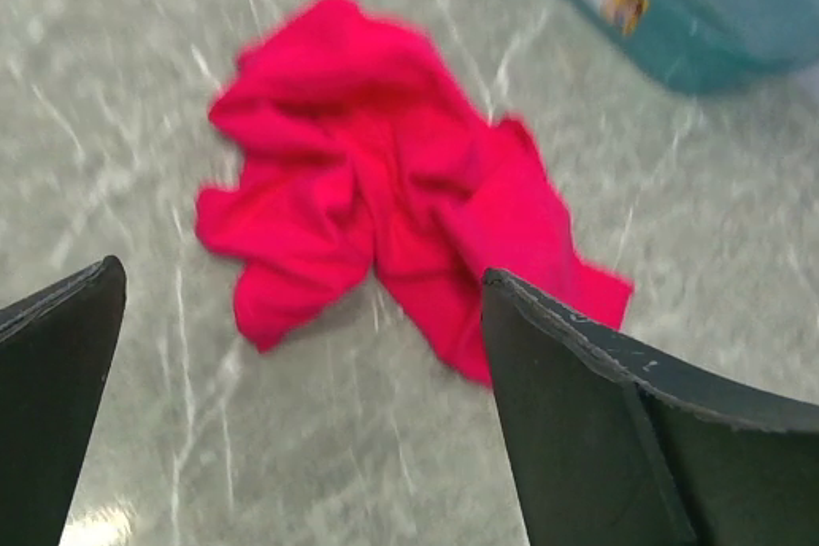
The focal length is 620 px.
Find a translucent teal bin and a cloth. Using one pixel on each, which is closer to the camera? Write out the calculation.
Translucent teal bin: at (724, 2), depth ≈ 74.9 cm
Cloth: at (375, 169), depth ≈ 43.1 cm
Depths: 43.1 < 74.9
Answer: cloth
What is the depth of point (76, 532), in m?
0.316
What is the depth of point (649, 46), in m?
0.625
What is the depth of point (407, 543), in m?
0.346
